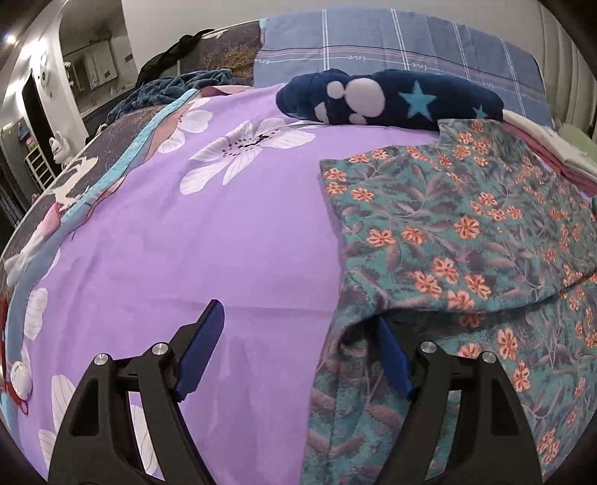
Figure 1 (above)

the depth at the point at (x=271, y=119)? 40.8 centimeters.
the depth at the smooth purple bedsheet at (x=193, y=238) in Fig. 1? 19.2 centimeters.
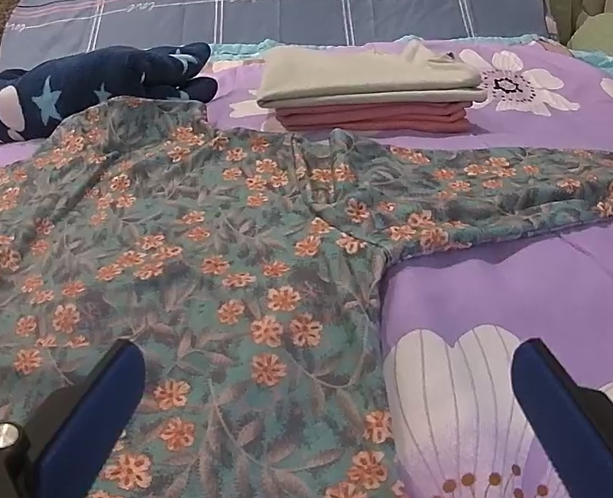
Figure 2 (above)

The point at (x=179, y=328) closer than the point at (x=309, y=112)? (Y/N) Y.
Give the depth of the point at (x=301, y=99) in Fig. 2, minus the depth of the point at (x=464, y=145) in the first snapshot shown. 20.0 centimeters.
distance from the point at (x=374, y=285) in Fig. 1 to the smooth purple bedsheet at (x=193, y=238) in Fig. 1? 15.7 centimeters.
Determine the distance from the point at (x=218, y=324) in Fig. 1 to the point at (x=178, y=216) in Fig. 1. 16.9 centimeters.
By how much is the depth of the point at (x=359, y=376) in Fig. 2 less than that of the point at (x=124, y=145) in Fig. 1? 20.3 centimeters.
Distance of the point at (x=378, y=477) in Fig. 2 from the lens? 17.7 centimeters.
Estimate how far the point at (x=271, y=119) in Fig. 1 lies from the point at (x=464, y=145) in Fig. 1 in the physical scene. 34.6 centimeters.
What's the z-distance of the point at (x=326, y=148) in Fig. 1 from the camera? 25.2 centimeters.
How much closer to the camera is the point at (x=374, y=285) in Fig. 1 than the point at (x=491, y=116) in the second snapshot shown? 38.2 centimeters.
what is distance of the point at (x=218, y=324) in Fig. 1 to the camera 10.6 centimeters.
